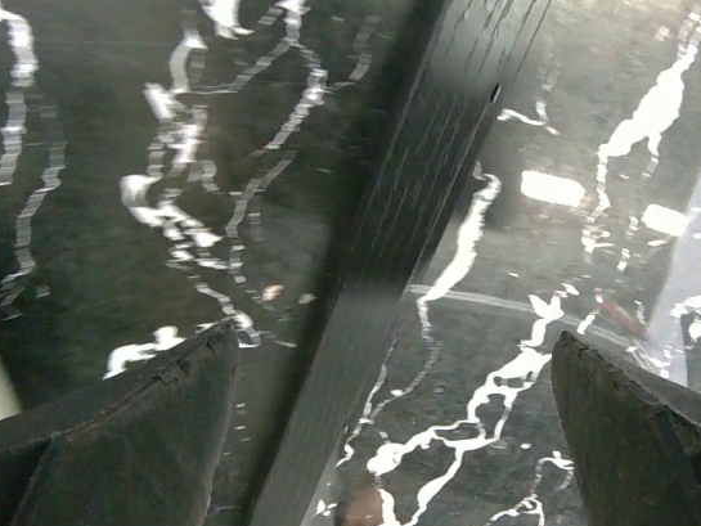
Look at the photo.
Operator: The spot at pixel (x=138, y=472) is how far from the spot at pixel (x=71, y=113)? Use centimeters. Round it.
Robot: 11
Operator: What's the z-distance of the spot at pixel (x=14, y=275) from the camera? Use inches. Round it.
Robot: 8
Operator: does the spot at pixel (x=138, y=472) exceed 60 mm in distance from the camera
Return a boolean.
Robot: True
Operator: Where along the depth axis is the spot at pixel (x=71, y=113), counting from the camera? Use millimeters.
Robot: 163
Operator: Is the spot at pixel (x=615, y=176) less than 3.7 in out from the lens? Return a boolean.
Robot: False
